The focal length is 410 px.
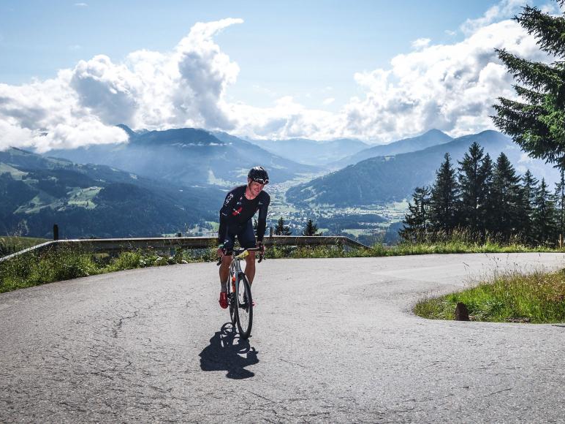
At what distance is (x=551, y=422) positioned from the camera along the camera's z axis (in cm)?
289

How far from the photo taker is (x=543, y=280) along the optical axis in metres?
7.93

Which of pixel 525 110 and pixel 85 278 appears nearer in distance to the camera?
pixel 85 278

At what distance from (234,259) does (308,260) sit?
863 centimetres

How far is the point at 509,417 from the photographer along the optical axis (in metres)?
3.02

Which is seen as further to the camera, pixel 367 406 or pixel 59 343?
pixel 59 343

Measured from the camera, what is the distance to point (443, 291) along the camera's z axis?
919 cm

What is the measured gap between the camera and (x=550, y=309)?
638 cm

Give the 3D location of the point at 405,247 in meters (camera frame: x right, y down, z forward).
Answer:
(5.46, 1.58, 17.78)

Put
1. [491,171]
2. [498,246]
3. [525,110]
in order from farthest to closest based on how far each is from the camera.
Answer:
[491,171], [498,246], [525,110]

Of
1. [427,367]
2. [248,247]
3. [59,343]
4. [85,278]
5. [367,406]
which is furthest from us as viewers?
[85,278]

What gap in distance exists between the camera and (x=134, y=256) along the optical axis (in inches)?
512

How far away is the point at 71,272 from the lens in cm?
1089

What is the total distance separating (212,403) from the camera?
3.62m

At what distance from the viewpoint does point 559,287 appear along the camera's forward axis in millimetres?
6983

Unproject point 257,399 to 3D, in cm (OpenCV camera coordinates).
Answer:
(-21, 166, 365)

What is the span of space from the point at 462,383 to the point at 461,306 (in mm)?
3242

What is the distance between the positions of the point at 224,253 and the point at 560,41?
42.5ft

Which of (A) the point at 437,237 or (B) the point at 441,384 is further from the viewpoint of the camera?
(A) the point at 437,237

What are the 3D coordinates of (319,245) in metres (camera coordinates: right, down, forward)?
(1.65, 1.45, 17.71)

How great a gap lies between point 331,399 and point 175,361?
79.1 inches

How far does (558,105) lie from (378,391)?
1160 cm

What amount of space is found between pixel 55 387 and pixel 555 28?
15623mm
